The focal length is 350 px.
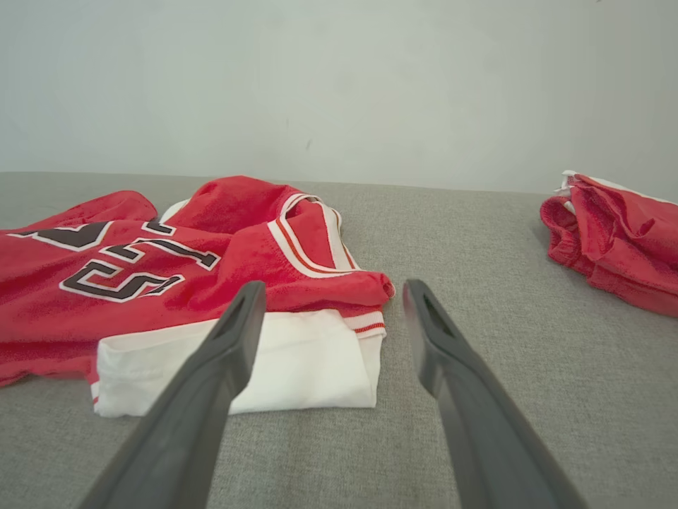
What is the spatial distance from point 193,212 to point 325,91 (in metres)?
0.362

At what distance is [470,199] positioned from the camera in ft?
1.293

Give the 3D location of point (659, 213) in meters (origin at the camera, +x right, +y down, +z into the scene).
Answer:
(0.280, -0.036, 0.292)

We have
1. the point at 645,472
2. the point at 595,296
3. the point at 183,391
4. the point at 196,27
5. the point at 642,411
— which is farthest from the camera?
the point at 196,27

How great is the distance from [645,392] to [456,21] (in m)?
0.480

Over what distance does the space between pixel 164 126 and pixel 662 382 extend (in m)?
0.714

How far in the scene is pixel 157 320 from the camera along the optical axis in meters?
0.198

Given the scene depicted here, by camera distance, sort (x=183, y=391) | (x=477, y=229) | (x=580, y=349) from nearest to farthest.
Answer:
(x=183, y=391)
(x=580, y=349)
(x=477, y=229)

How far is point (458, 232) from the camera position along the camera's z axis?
0.322m

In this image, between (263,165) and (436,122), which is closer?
(436,122)

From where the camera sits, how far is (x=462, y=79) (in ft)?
1.646

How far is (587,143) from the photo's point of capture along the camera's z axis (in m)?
0.509

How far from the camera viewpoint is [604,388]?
0.615ft

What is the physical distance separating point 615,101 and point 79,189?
710 mm

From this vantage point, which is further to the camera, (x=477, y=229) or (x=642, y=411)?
(x=477, y=229)

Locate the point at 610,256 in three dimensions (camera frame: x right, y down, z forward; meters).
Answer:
(0.183, 0.001, 0.228)

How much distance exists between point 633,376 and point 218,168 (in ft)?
2.067

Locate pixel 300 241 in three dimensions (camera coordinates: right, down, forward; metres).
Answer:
(-0.028, -0.010, 0.257)

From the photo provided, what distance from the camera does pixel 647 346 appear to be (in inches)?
8.32

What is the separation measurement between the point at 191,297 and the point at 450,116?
0.466 meters

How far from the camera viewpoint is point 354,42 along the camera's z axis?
504mm

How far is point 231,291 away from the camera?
221 mm

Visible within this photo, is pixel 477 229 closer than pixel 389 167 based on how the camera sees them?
Yes
